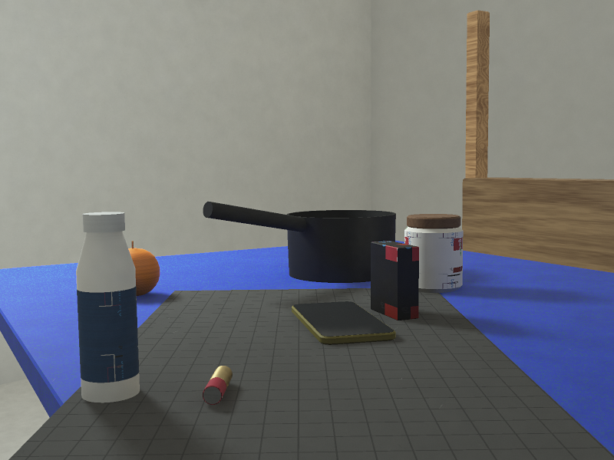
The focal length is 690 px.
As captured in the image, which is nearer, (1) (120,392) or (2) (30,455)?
(2) (30,455)

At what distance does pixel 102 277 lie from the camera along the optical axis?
0.49m

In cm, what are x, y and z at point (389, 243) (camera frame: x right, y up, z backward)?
(9.4, -1.5, -78.5)

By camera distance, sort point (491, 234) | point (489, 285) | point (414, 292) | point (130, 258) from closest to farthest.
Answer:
1. point (130, 258)
2. point (414, 292)
3. point (489, 285)
4. point (491, 234)

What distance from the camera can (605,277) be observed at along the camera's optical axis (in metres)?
1.02

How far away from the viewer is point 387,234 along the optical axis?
3.352 ft

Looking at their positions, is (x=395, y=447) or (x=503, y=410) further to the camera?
(x=503, y=410)

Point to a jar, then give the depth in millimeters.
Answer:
(437,251), 897 millimeters

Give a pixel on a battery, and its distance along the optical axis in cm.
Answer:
(217, 385), 49.7 cm

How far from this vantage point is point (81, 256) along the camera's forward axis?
1.647 feet

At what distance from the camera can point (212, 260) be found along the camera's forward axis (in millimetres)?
1249

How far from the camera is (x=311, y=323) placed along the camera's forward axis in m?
0.71

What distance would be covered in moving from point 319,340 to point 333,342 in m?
0.01

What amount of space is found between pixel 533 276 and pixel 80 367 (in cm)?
73.3

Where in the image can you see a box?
(394, 280)

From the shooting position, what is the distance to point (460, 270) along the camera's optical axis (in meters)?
0.92

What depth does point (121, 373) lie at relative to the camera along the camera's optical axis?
505 millimetres

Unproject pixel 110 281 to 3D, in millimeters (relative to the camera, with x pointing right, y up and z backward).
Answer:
(-142, -37, -495)

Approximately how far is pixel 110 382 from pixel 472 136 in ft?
6.19

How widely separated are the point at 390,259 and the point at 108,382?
1.180 ft

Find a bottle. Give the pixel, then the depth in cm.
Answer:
(107, 311), 49.6 cm
